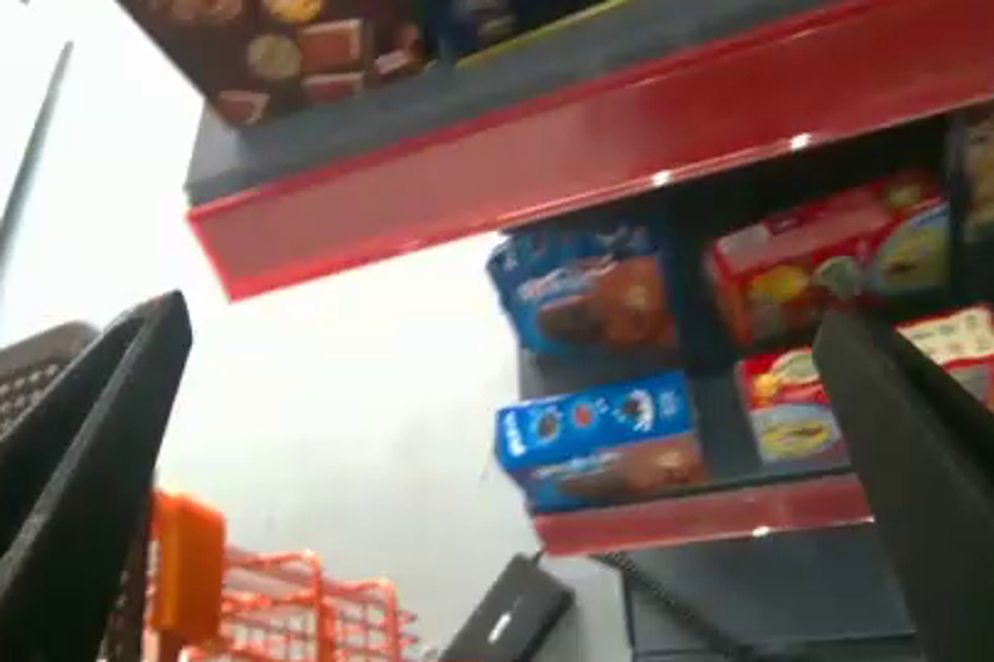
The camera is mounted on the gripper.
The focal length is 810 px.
I'd like the real length of the blue box at pixel <599, 446>, please. Use millimeters. 119
What's the z-distance of the blue box at pixel <599, 446> from the camera in millimeters? 492
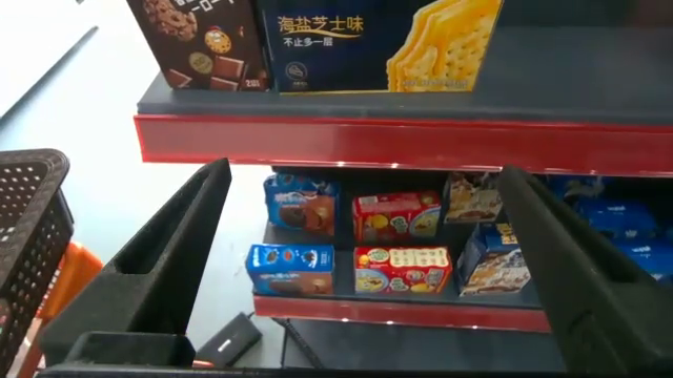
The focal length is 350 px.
What's the z-distance of the blue box at pixel <290, 268> from the camera in millimeters? 484
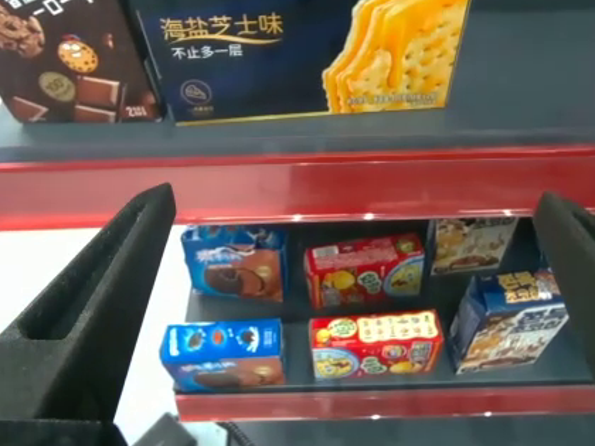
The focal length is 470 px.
What's the z-distance of the brown cookie box at pixel <38, 24> from the camera in millimeters? 202
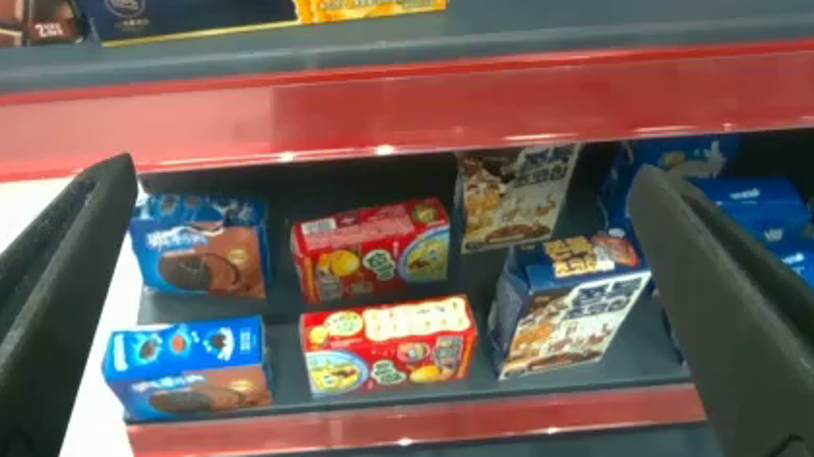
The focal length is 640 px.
What's the z-distance of the blue box at pixel <183, 366> from the camera in millimeters? 480
